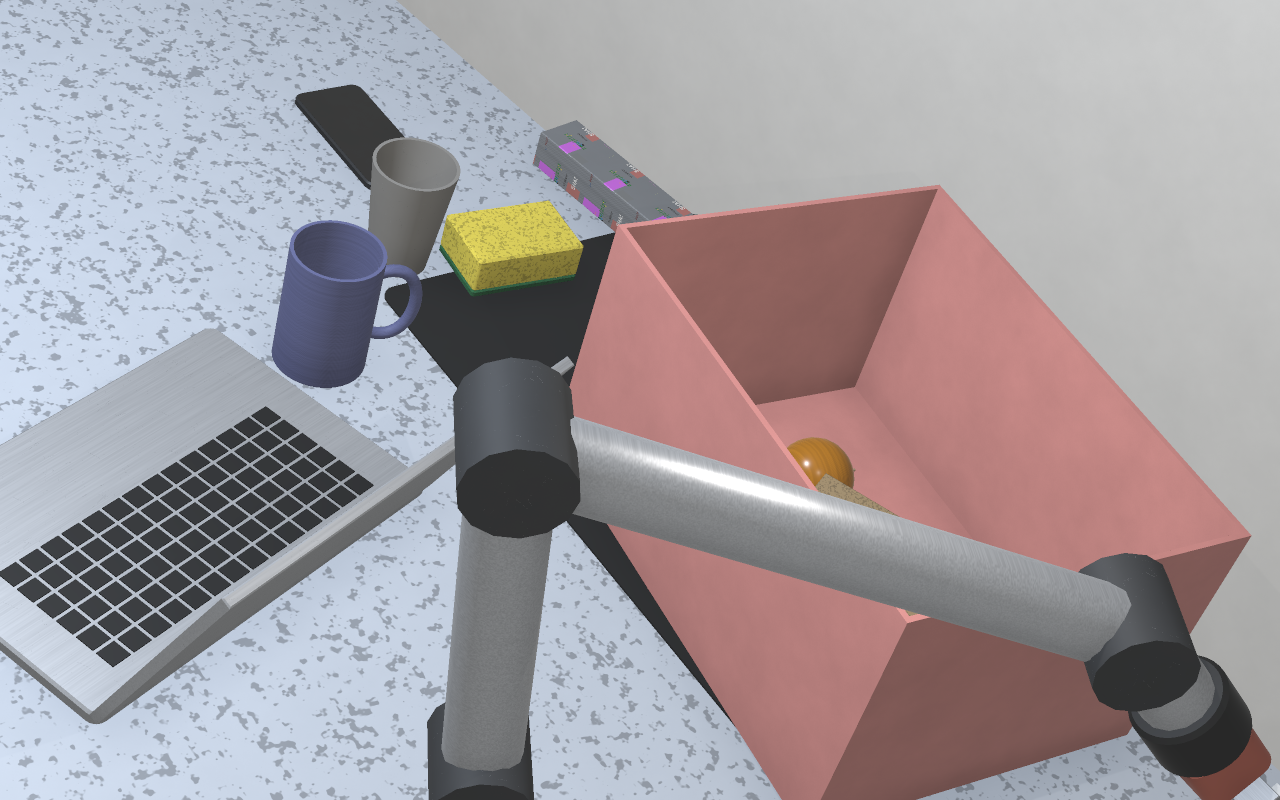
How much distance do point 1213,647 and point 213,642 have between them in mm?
1062

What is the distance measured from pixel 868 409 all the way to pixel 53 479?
68.7 cm

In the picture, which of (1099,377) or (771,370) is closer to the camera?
(1099,377)

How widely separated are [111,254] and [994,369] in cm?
72.2

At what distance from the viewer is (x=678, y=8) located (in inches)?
90.97

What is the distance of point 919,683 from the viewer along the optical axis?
1353 mm

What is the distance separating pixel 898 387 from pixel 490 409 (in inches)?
30.21

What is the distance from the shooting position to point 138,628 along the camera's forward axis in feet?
4.616

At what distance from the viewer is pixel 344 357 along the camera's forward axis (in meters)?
1.632

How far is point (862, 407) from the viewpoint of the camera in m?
1.787

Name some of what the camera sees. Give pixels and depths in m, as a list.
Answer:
- cup [410,197]: 1.703 m
- mug [331,308]: 1.592 m

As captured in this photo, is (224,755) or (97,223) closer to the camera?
(224,755)

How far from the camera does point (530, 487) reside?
103.6 centimetres

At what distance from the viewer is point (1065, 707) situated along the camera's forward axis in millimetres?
1488

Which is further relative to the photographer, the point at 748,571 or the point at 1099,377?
the point at 1099,377

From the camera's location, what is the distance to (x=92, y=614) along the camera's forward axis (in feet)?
4.609

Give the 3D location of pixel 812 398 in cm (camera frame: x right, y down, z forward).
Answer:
(14.8, -0.1, 178.0)

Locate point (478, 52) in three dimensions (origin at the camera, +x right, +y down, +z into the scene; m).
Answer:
(-0.202, -0.434, 2.593)
